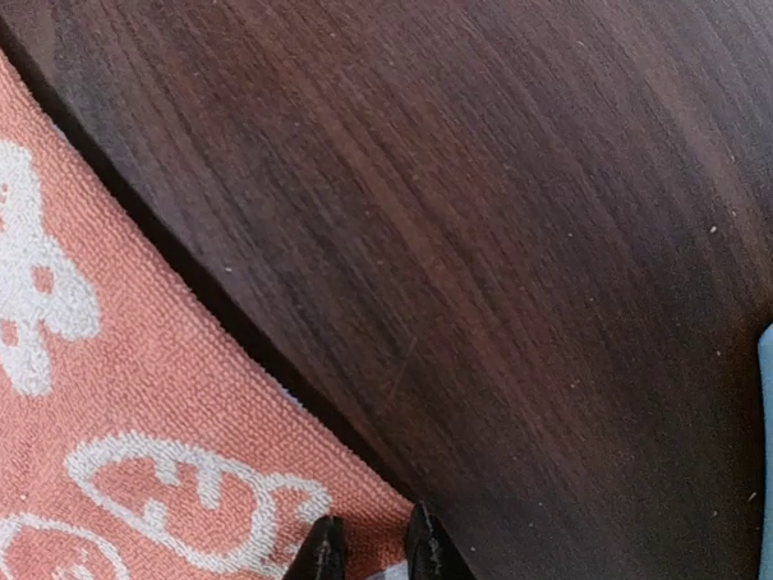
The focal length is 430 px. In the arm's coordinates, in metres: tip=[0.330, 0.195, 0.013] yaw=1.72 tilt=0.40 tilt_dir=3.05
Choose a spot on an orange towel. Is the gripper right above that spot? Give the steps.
Orange towel: pixel (141, 473)
Going straight down, the gripper lands at: (377, 536)
Error right in the picture ≈ -0.056 m
Error up in the picture ≈ 0.016 m
Picture right, in the arm's axes = (cos(yaw), sin(yaw)) = (cos(1.72), sin(1.72)) = (-0.149, 0.989)
Picture up, in the arm's axes = (-sin(yaw), cos(yaw)) = (-0.989, -0.149)
Move = error right × picture right + error up × picture up = -0.056 × (-0.149, 0.989) + 0.016 × (-0.989, -0.149) = (-0.007, -0.058) m
New position = tip + move = (0.330, 0.195) + (-0.007, -0.058) = (0.323, 0.137) m
Length of the move = √((-0.007)² + (-0.058)²) = 0.058 m
Lined up (within 0.02 m)? 0.058 ≥ 0.02, so no
